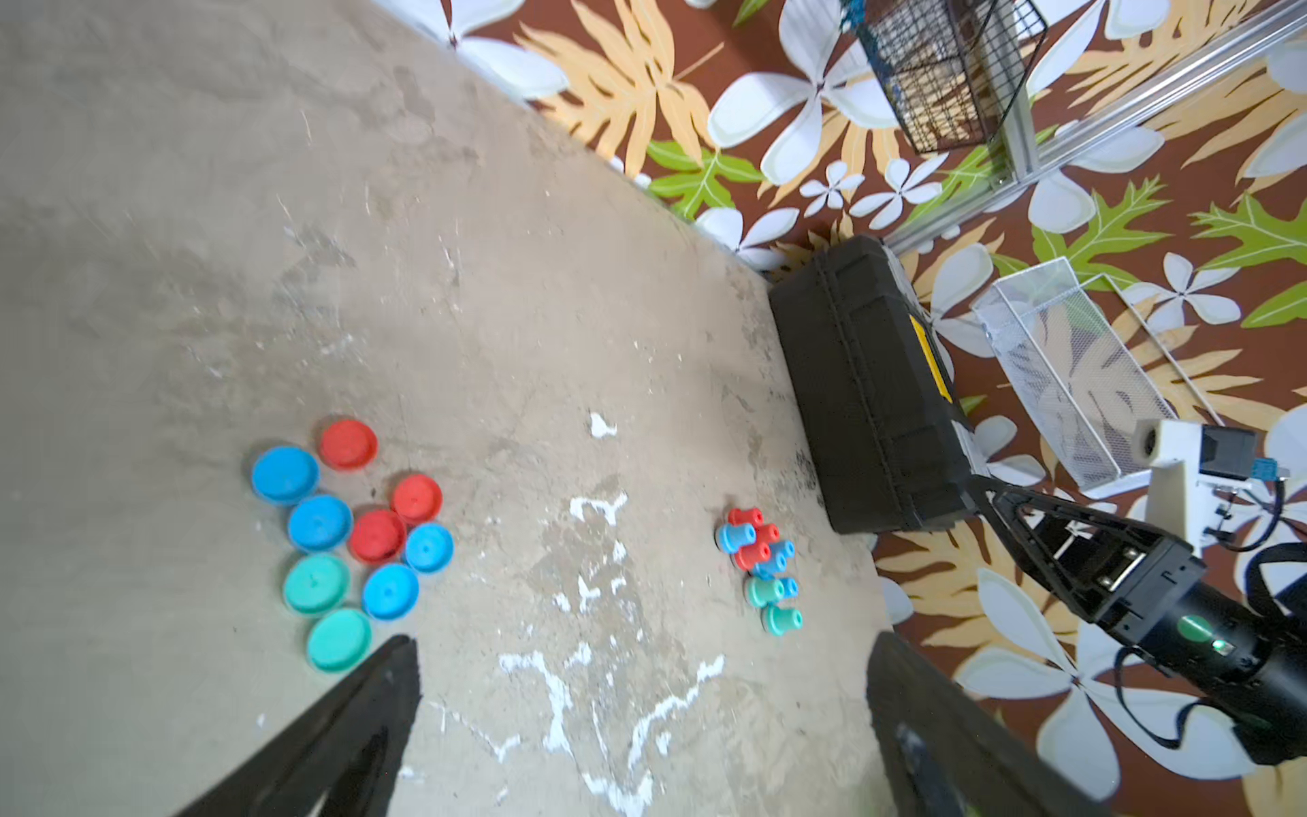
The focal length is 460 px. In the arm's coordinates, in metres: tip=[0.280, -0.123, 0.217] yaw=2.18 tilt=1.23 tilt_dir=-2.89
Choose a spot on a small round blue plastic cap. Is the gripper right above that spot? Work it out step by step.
Small round blue plastic cap: at (283, 478)
Spot straight below the gripper: (349, 707)
Error right in the image ≈ -0.061 m
Error up in the image ≈ 0.084 m
Image right, in the arm's axes = (cos(yaw), sin(yaw)) = (cos(2.18), sin(2.18)) = (-0.572, 0.820)
Image up, in the arm's axes = (-sin(yaw), cos(yaw)) = (-0.820, -0.572)
Move = error right × image right + error up × image up = -0.061 × (-0.572, 0.820) + 0.084 × (-0.820, -0.572) = (-0.034, -0.098) m
Goal = tip + move = (0.280, -0.123) + (-0.034, -0.098) = (0.246, -0.221) m
Distance to move = √((-0.034)² + (-0.098)²) = 0.104 m
Lined up (within 0.02 m)? 0.104 ≥ 0.02, so no
